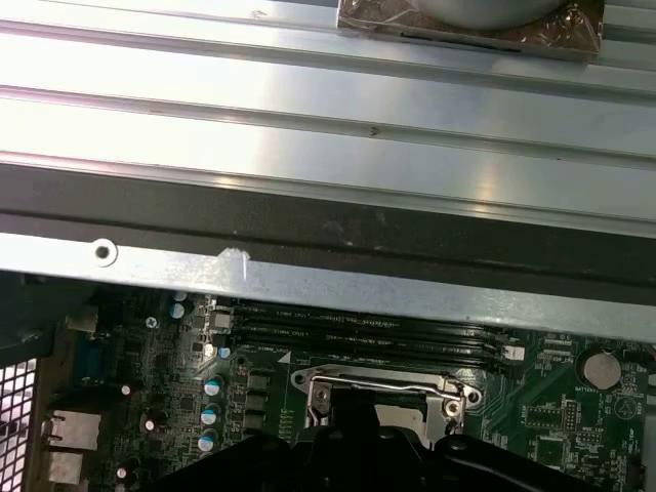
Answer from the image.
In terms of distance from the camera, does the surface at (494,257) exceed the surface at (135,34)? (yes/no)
no
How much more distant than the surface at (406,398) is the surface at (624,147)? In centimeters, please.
3.4cm
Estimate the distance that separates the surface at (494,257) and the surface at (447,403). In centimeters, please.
16.7cm
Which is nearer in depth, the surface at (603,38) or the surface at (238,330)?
the surface at (238,330)
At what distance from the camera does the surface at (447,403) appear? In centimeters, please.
21.3cm
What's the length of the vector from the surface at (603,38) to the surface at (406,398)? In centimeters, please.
25.1cm
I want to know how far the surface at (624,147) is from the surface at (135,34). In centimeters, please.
30.6cm
